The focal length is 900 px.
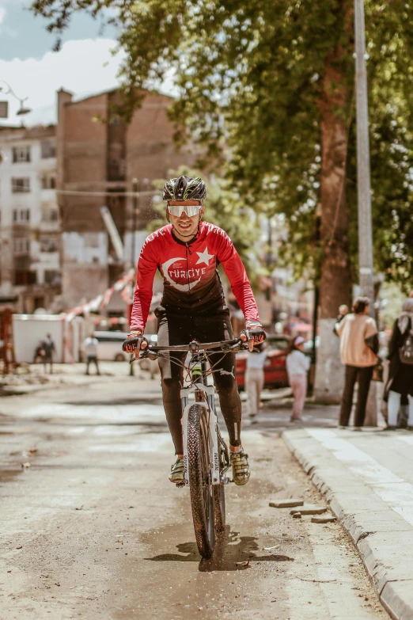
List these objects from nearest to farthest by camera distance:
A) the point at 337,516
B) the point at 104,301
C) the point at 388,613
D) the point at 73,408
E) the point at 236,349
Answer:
the point at 388,613
the point at 236,349
the point at 337,516
the point at 73,408
the point at 104,301

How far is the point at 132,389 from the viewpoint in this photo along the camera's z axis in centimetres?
2819

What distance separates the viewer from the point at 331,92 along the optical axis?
17.8 meters

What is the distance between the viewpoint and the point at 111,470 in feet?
29.3

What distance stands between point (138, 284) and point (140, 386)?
24561 millimetres

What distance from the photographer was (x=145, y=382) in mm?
33344

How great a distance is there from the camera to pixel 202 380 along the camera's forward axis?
548 centimetres

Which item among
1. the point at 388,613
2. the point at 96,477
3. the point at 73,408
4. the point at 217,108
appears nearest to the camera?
the point at 388,613

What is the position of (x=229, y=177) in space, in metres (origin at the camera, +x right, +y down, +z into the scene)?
(0.57, -3.37, 22.84)

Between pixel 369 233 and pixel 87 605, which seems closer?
pixel 87 605

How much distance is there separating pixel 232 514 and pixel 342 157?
520 inches

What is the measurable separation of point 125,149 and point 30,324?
23.6m

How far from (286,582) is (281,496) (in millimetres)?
2946

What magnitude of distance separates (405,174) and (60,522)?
1814 cm

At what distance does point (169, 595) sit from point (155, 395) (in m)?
20.0

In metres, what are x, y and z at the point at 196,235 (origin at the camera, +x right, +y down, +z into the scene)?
(-0.06, -0.46, 5.59)

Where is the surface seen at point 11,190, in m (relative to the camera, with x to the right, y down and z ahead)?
(-15.89, -9.73, 73.00)

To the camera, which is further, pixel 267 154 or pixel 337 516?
pixel 267 154

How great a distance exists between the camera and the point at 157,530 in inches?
237

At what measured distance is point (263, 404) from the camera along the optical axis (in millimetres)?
20922

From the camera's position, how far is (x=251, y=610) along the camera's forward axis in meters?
4.12

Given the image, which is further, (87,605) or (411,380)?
(411,380)

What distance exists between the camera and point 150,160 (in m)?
66.1
